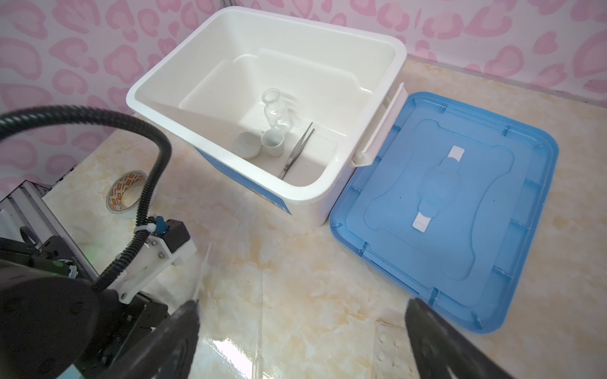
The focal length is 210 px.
Give the lateral move that would center the gripper on the white tub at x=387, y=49. Right by 11 cm.
What's the approach-axis offset to the shallow white dish at x=248, y=144 from the fingertips? About 36 cm.
how far forward must the claw go to be level with the taller white dish at x=272, y=141 About 35 cm.
Quick one: depth of the white tub? About 26 cm.
distance camera the blue lid About 33 cm.
Up or down in my own frame, to aim at the white tub? Up.
Is the gripper pointing at the shallow white dish at x=248, y=144 tightly enough, meaning within 4 cm? No.
